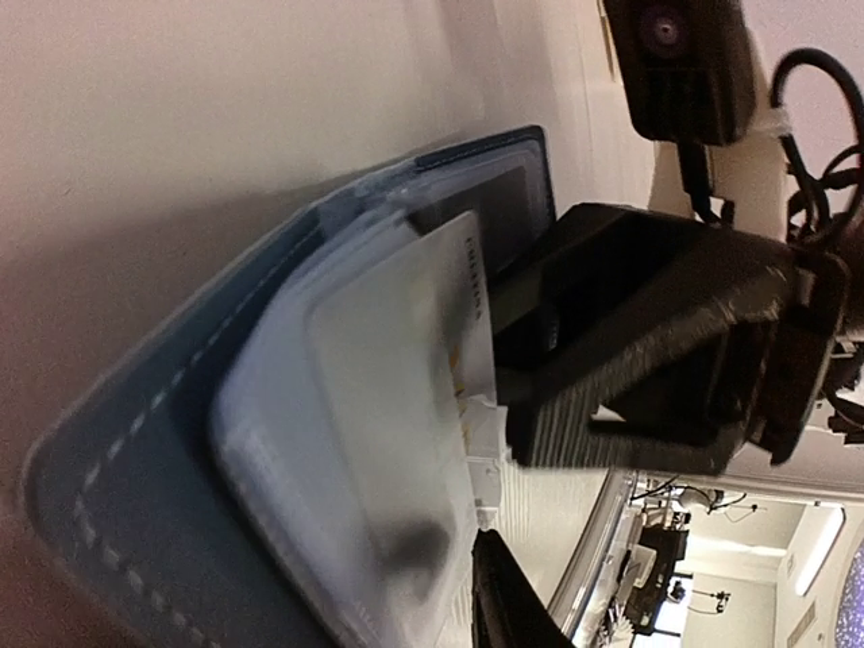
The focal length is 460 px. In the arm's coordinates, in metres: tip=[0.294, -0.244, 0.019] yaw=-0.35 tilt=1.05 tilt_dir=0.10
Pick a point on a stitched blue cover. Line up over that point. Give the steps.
Stitched blue cover: at (135, 459)
Going straight down, the gripper lands at: (408, 551)
Error right in the image ≈ -0.052 m
Error up in the image ≈ 0.035 m
Image right, in the arm's axes = (cos(yaw), sin(yaw)) = (cos(-0.35), sin(-0.35)) = (0.939, -0.343)
Image up, in the arm's axes = (-sin(yaw), cos(yaw)) = (0.343, 0.939)
Move = error right × image right + error up × image up = -0.052 × (0.939, -0.343) + 0.035 × (0.343, 0.939) = (-0.037, 0.051) m
Target = tip + move = (0.294, -0.244) + (-0.037, 0.051) = (0.257, -0.193) m
Length of the move = √((-0.037)² + 0.051²) = 0.063 m
Lined up already (within 0.02 m)? 0.063 ≥ 0.02, so no
